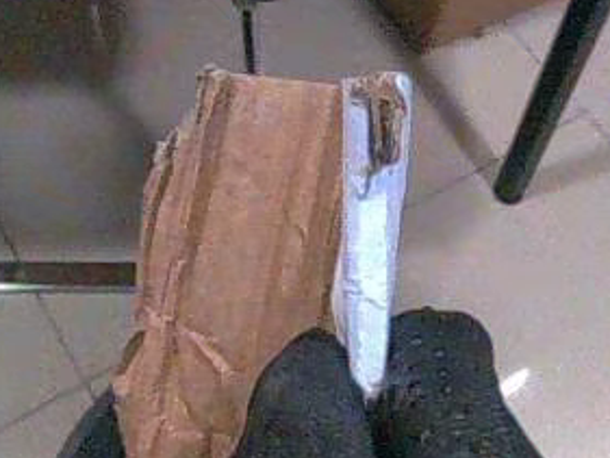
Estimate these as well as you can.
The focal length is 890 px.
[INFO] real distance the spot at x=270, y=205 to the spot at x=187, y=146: 1.6 cm
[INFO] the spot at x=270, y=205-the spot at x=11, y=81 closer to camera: The spot at x=270, y=205
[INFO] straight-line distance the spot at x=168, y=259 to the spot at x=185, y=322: 1.0 cm
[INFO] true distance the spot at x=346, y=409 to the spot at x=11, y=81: 83.9 cm
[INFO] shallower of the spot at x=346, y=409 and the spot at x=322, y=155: The spot at x=346, y=409
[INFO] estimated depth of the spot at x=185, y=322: 12.5 cm
